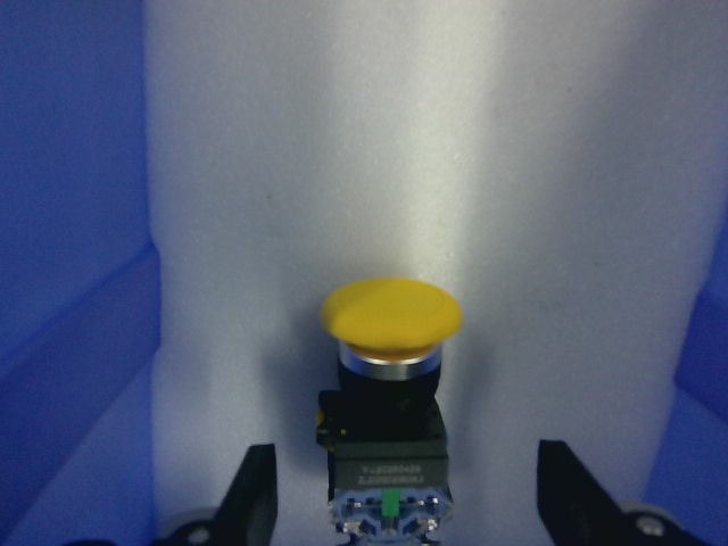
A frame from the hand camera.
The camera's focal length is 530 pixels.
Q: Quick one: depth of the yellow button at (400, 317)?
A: It's 0.16 meters away.
